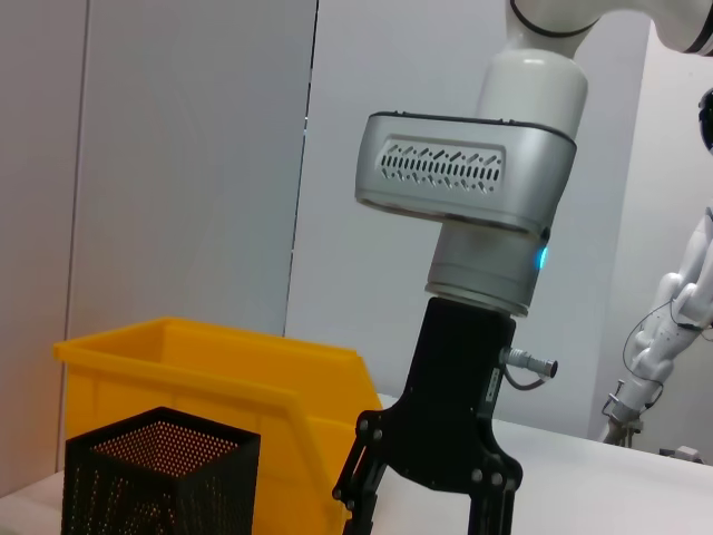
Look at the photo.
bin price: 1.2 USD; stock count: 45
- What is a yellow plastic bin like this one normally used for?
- It is normally used for storing and sorting small parts or other items.
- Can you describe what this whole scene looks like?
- A white and silver robot arm with a black gripper reaches down over a white surface, next to a yellow plastic bin and a black perforated container. Pale panels form the background, and part of another white robot arm is visible on the right.
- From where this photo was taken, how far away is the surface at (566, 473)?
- Approximately 0.666m
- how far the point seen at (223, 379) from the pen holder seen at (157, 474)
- Approximately 0.121m
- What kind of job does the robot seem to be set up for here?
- Probably picking and placing items
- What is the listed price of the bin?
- 1.2 USD
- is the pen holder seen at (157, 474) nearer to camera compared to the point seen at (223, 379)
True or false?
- True
